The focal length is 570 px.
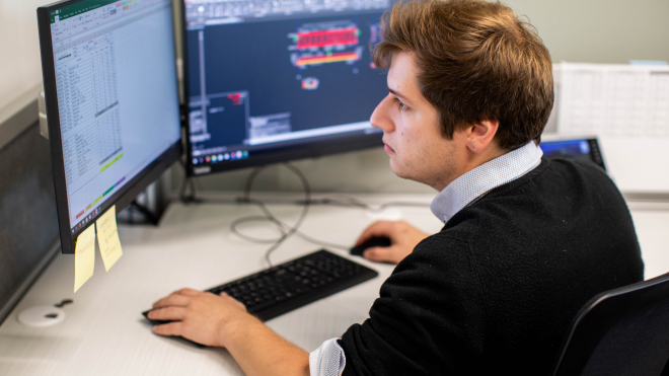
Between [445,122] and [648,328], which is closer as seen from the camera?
[648,328]

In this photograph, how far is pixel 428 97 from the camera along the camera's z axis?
83cm

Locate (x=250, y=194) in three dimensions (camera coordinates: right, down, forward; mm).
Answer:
(-224, 16, 1520)

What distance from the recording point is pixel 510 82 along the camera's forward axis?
80cm

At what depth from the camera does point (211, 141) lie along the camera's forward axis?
1.20m

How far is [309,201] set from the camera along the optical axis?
1480mm

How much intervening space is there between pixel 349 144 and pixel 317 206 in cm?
20

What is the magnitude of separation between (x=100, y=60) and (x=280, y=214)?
0.64m

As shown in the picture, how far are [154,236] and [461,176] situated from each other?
728 millimetres

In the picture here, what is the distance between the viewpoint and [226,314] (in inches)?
34.9

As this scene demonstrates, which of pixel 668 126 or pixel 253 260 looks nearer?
pixel 253 260

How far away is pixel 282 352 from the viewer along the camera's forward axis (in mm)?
806

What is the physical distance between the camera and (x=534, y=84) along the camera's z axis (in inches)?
32.4

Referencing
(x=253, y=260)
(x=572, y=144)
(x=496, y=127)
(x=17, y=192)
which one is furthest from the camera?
(x=572, y=144)

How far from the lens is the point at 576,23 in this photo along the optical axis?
142 cm

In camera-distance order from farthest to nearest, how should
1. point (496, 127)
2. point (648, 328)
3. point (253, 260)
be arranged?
point (253, 260), point (496, 127), point (648, 328)

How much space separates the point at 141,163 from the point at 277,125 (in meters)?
0.33

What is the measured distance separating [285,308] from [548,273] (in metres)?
0.46

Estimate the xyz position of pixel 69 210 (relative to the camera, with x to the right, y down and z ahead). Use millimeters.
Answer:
(-367, 31, 785)

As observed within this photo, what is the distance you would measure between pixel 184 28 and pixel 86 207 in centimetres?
45

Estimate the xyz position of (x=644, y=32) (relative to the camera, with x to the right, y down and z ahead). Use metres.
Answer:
(0.78, -0.39, 1.42)

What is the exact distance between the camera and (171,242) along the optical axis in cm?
123

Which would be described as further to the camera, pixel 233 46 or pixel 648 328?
pixel 233 46
